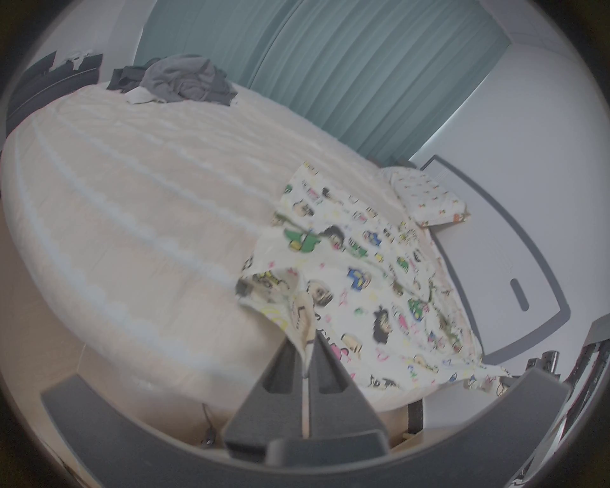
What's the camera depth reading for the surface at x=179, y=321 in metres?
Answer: 0.110
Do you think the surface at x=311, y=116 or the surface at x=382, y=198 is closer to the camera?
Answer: surface at x=382, y=198
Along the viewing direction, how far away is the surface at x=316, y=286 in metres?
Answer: 0.190
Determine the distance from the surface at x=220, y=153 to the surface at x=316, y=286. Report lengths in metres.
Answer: 0.291
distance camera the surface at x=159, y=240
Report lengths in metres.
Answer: 0.133
